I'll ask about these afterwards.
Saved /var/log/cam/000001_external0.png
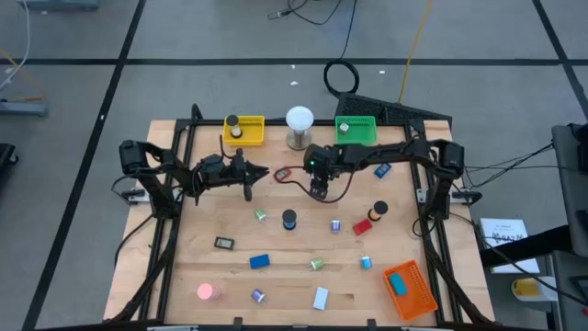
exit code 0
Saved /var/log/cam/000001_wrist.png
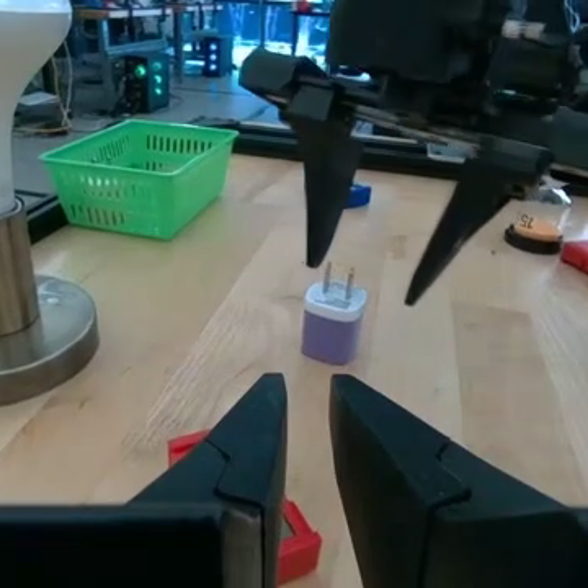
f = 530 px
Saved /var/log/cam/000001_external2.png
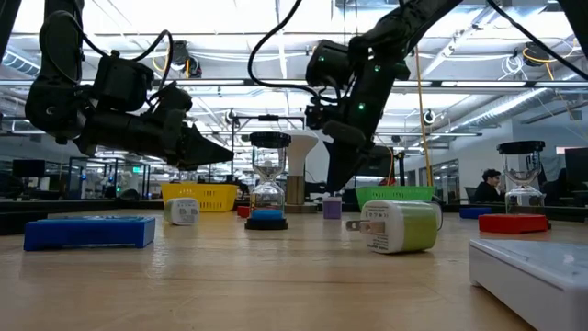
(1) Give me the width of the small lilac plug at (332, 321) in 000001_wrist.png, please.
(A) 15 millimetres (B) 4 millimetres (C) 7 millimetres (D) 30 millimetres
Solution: D
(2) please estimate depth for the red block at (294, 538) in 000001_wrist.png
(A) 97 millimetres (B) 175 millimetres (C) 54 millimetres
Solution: B
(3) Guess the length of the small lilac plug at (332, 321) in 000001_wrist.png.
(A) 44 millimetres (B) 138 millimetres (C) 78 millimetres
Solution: A
